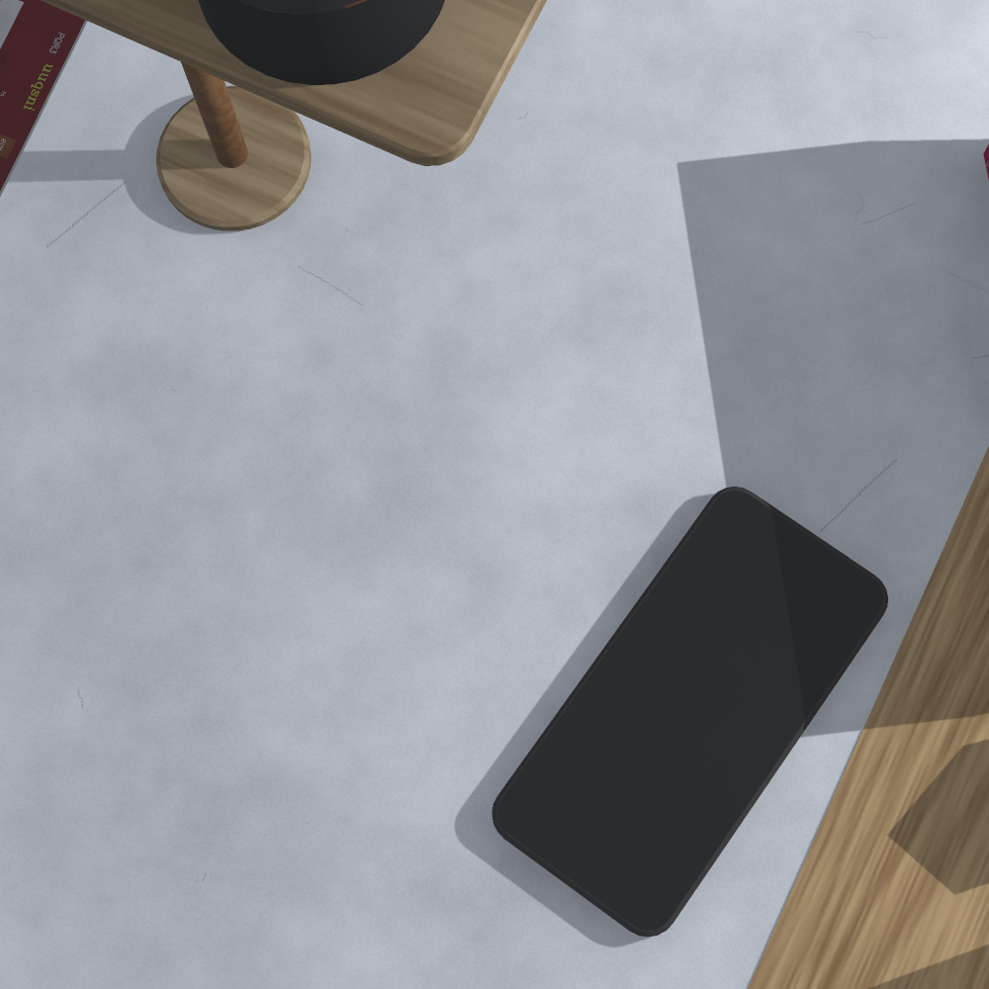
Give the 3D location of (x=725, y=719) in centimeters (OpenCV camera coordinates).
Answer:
(8.4, 8.2, 66.3)

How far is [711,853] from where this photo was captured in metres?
0.65

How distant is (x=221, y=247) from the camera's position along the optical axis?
724mm

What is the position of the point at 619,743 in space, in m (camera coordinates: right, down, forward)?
(0.046, 0.091, 0.661)

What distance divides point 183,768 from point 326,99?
0.27 meters

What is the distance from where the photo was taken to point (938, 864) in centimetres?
65.5

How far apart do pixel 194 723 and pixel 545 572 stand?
14.3 cm

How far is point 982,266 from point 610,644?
0.21 metres

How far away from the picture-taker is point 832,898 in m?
0.65

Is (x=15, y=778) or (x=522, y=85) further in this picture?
(x=522, y=85)

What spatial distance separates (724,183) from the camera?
0.73 meters

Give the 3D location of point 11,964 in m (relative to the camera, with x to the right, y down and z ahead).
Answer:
(-0.174, 0.169, 0.653)

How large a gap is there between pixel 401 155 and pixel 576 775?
246mm

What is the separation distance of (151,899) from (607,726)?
0.580 feet

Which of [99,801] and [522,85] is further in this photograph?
[522,85]

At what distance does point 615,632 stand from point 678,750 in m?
0.05

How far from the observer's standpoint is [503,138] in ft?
2.41

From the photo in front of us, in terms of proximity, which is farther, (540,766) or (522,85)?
(522,85)

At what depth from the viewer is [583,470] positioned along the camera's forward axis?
697mm

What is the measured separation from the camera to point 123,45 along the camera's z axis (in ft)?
2.46

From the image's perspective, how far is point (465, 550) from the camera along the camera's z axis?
69.0 cm
